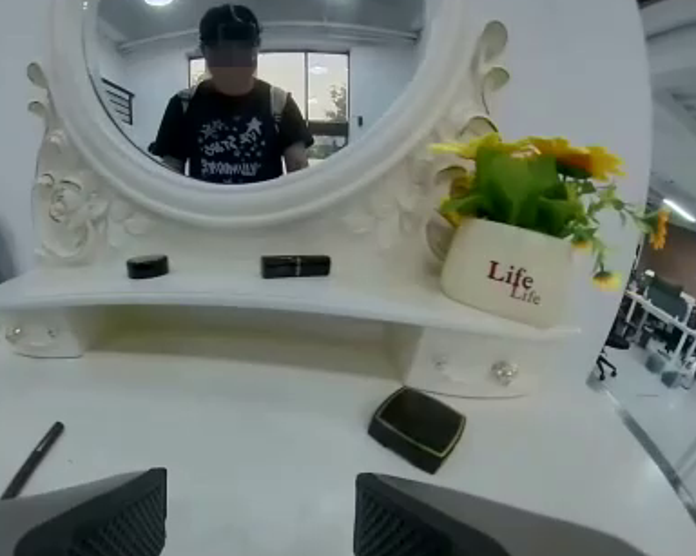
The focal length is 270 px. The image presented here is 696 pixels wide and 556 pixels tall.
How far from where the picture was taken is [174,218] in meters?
0.290

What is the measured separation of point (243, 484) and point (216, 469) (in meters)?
0.023

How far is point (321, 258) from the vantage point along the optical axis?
0.295m

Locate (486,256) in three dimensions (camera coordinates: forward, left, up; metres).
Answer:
(0.249, -0.122, 0.022)

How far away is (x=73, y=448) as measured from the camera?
111mm

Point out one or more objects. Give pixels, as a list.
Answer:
- ornate oval mirror [249,49]

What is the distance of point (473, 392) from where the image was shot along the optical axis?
26.5 cm

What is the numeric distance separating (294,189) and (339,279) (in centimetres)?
11.1

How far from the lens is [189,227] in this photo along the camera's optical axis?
302mm

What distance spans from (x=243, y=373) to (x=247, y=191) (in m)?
0.203

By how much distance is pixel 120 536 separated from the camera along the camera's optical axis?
0.033m

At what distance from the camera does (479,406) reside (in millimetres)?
260

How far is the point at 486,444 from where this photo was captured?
210 millimetres

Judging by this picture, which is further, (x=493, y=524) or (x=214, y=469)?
(x=214, y=469)

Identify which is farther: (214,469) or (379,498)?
(214,469)

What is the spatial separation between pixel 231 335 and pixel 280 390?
0.124 metres

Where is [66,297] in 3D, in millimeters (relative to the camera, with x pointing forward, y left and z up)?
(184, 277, -4)

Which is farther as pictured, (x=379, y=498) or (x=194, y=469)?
(x=194, y=469)
